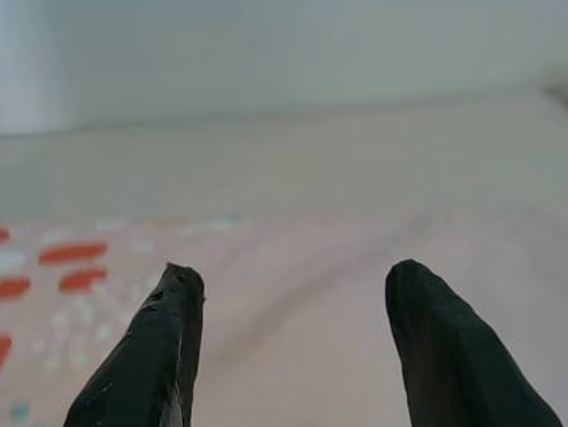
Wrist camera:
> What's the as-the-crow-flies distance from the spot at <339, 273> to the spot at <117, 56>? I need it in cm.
About 68.0 centimetres.
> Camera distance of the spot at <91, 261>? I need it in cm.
Close to 28.8 centimetres.
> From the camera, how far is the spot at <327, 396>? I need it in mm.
Maybe 217 millimetres.
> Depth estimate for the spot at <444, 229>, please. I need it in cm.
The depth is 32.3 centimetres.
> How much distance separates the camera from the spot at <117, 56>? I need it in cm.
Roughly 82.5 centimetres.
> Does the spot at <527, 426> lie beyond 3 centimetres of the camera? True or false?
True
